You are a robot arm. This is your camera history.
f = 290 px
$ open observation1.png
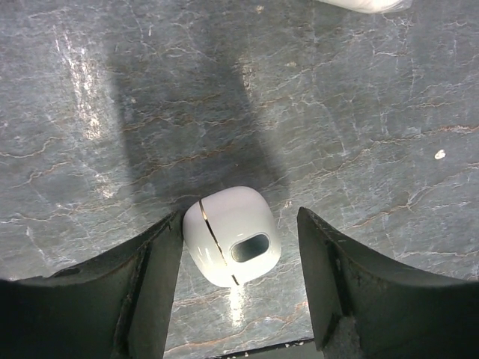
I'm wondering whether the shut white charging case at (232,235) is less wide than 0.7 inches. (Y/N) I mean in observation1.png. N
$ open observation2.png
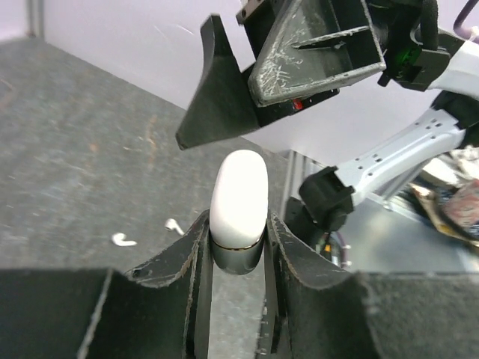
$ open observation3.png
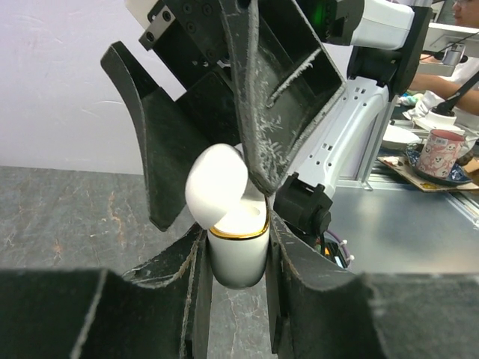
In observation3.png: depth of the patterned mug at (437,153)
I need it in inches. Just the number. 31
